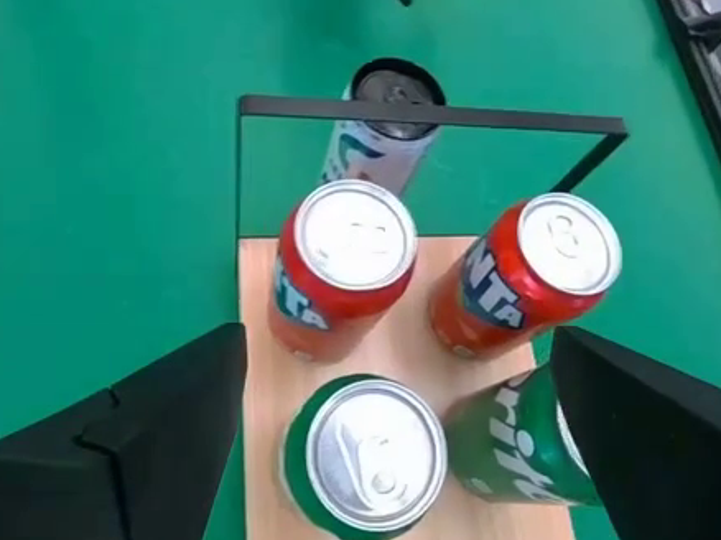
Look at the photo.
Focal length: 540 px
<question>In an unaltered print of this photo, which half, left or right, should you tell a friend to check for the red-sided can at (x=534, y=272)?</question>
<answer>Right.</answer>
<question>Placing cropped thumbnails of the silver-topped can at (x=376, y=148) and the red-sided can at (x=534, y=272) side by side in their original left-to-right order, which would be at the left end, the silver-topped can at (x=376, y=148) or the red-sided can at (x=534, y=272)?</question>
<answer>The silver-topped can.</answer>
